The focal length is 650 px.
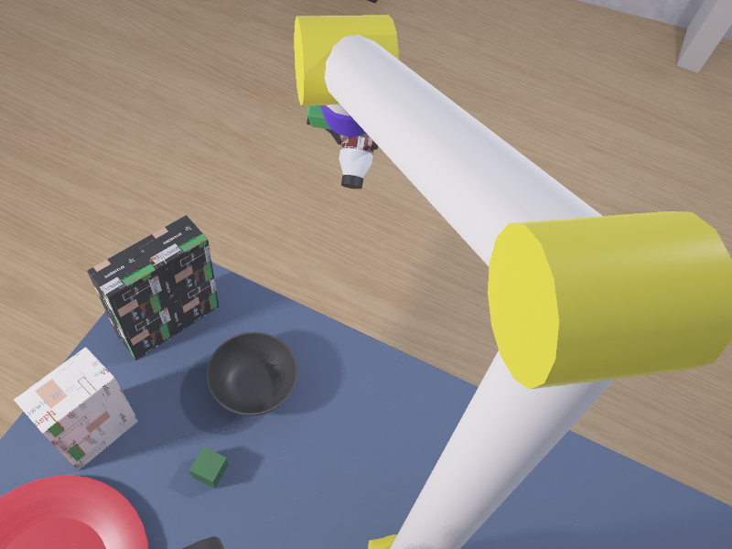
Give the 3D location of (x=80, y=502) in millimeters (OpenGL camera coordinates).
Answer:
(-395, -316, -897)

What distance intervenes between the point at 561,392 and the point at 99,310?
169.2 cm

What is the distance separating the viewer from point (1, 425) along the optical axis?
160.7cm

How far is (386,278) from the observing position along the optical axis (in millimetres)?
1963

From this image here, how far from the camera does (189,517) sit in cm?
91.2

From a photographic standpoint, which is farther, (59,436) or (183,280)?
(183,280)

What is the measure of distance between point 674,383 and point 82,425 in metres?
1.637

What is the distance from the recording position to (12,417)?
162.0cm

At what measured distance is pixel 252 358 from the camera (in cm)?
104.2

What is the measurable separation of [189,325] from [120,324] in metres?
0.156

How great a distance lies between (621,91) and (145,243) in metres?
2.210

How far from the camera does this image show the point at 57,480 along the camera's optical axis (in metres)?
0.902

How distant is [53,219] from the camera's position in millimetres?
1945

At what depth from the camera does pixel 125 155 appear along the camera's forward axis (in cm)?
210.7

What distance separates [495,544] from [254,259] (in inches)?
47.95

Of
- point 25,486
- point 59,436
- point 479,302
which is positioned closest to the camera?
point 59,436

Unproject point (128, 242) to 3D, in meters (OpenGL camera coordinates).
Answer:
(-0.709, 0.097, -1.931)

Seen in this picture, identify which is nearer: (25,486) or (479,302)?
(25,486)

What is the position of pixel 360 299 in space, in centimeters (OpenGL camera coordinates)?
(-1.8, -7.4, -191.3)

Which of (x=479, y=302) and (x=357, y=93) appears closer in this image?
(x=357, y=93)

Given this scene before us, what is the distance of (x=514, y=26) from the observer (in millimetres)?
2697

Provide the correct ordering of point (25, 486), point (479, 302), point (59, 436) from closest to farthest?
point (59, 436), point (25, 486), point (479, 302)

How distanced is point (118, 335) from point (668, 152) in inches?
83.18
